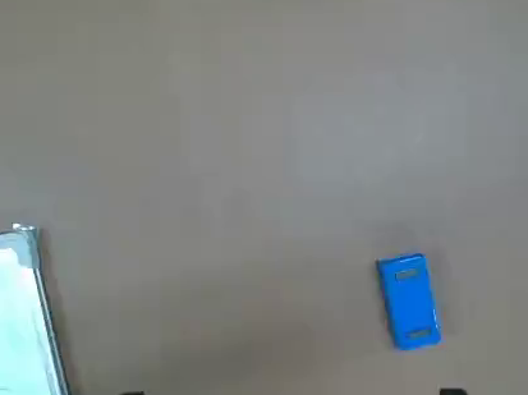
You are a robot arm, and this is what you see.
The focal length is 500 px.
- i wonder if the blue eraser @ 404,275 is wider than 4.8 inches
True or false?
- false
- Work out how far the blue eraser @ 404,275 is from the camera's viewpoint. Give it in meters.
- 0.575 meters
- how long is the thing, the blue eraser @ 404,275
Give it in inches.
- 4.3 inches
